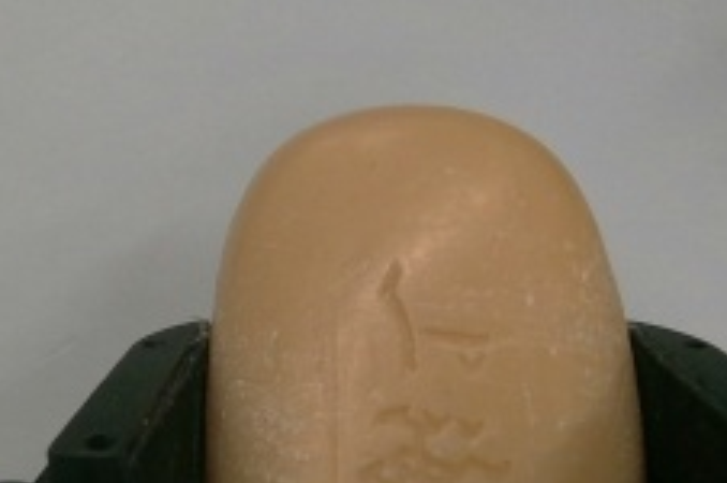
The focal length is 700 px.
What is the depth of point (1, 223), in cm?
18.3
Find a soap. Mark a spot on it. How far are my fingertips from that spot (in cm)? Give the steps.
Where the fingertips would meet: at (400, 378), depth ~ 11.4 cm
Soap: at (429, 452), depth ~ 7.4 cm
Ahead = object depth - fingertip depth = 7.4 - 11.4 = -4.0 cm
Right of the fingertips ~ 0.0 cm
Down from the fingertips ~ 0.5 cm
Straight-line distance = sqrt(ahead**2 + right**2 + down**2) = sqrt((-4.0)**2 + 0.0**2 + 0.5**2) = 4.0 cm
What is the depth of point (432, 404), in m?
0.07
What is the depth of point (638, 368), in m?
0.09
